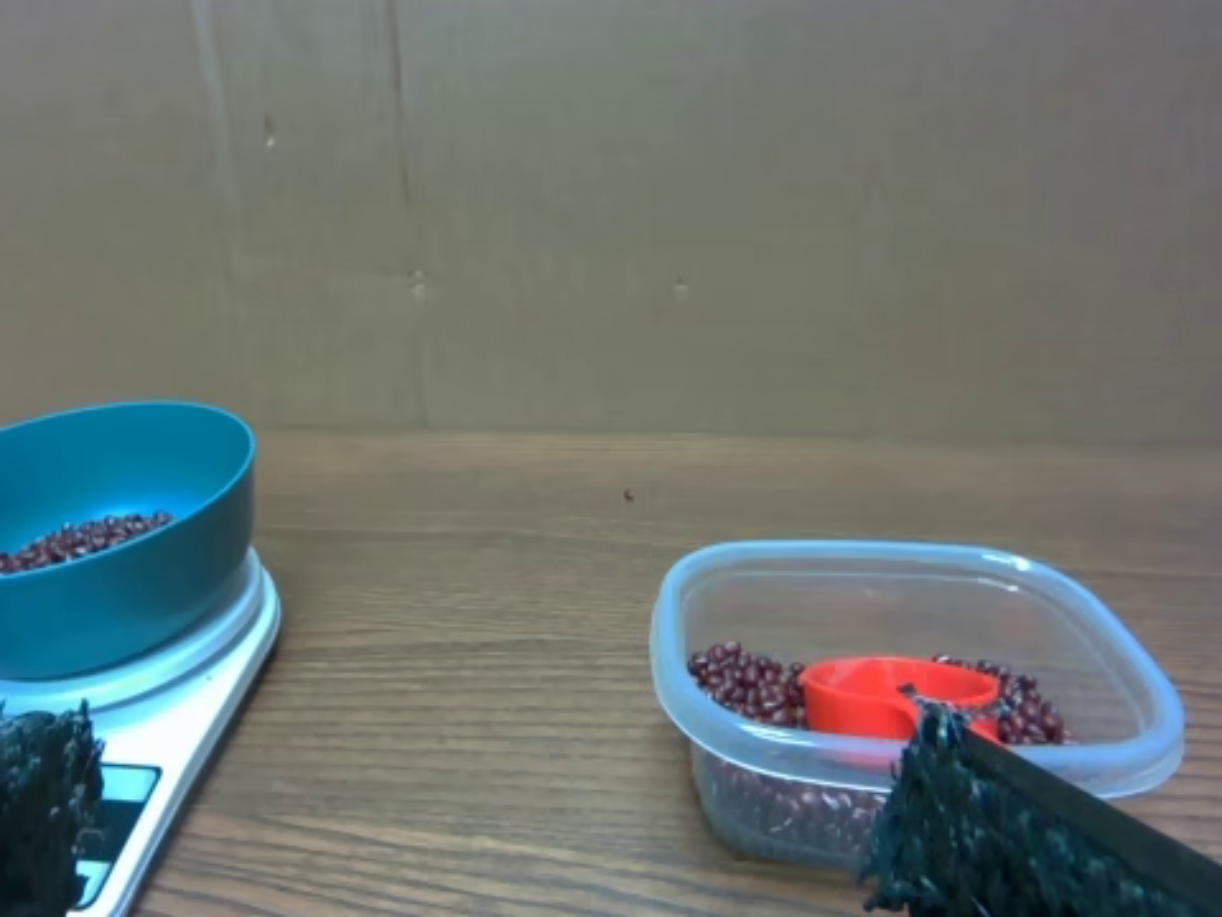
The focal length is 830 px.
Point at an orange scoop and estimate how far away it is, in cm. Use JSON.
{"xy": [856, 704], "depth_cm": 27.4}
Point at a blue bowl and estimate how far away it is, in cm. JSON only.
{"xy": [148, 457], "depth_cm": 43.7}
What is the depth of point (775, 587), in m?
0.34
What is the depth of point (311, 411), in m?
0.66
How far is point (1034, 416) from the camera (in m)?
0.57
